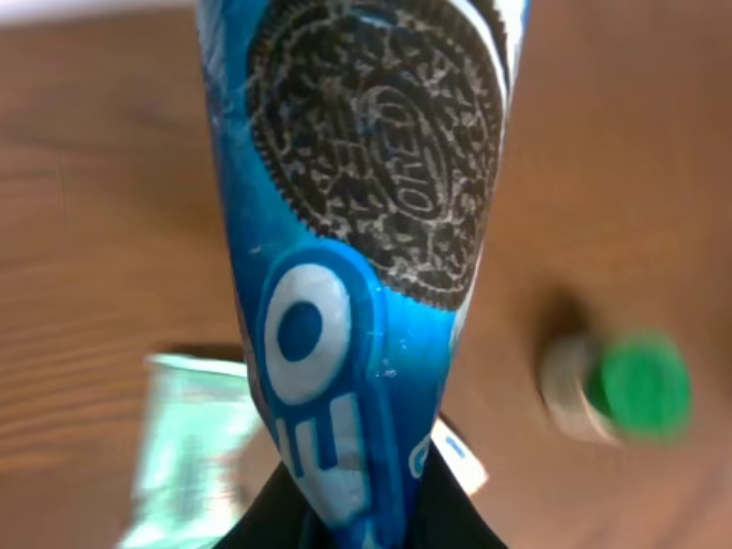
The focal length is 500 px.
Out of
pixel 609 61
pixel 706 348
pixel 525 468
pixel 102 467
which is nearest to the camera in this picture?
pixel 102 467

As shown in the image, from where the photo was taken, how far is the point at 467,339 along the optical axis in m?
0.40

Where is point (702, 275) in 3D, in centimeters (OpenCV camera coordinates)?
(30.6, 0.1, 45.5)

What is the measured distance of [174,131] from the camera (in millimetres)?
384

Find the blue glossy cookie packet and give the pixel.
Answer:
(365, 261)

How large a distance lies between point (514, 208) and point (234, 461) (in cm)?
30.2

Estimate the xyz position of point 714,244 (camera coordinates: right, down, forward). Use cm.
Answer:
(32.4, -2.8, 46.6)

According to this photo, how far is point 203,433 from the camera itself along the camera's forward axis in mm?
343

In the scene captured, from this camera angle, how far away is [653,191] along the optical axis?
0.46 metres

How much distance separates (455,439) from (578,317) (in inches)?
5.86

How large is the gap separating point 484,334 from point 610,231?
157mm

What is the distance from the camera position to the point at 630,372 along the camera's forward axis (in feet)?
1.06

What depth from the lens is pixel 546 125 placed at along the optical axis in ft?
1.49

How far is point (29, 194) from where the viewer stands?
1.157 feet

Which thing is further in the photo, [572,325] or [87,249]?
[572,325]

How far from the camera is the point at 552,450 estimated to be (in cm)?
39.3

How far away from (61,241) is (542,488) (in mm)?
405

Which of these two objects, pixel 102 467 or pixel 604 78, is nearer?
pixel 102 467
